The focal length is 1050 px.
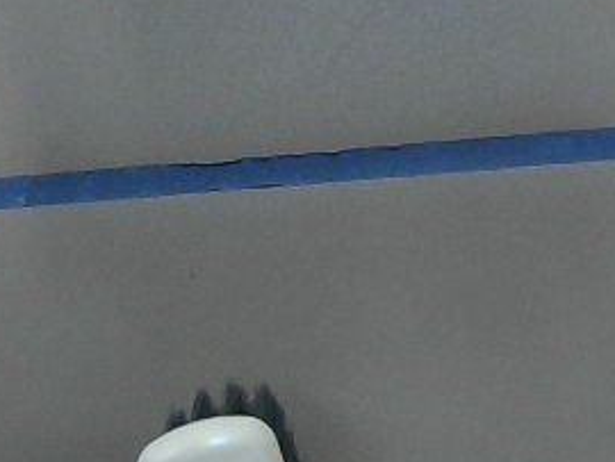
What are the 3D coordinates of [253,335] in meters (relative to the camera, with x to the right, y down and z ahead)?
(-0.017, 0.033, 0.328)

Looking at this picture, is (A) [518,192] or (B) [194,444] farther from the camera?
(A) [518,192]

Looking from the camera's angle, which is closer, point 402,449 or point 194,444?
point 194,444

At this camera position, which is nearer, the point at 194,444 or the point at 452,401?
the point at 194,444

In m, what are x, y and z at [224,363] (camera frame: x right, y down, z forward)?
(-0.026, 0.041, 0.328)

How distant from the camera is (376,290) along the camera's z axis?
32.6 cm

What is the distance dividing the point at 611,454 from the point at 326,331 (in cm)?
9.5

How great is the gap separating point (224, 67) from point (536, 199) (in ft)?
0.345

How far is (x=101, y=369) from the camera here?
331 millimetres

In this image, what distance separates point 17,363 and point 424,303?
13.0 centimetres

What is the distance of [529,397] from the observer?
1.052 ft

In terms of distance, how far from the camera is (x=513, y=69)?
0.327 meters

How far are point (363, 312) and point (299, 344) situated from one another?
0.073 feet

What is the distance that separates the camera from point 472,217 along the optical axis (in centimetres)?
32.5

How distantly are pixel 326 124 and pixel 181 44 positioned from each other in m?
0.052

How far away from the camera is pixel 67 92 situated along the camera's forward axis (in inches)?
13.26

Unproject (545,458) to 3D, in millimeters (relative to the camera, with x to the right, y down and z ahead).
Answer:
(73, 70, 319)

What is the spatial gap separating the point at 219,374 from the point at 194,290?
0.090 feet

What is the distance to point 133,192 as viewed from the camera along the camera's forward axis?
1.093 feet

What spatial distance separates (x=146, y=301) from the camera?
0.331 m

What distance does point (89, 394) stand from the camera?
1.085 feet
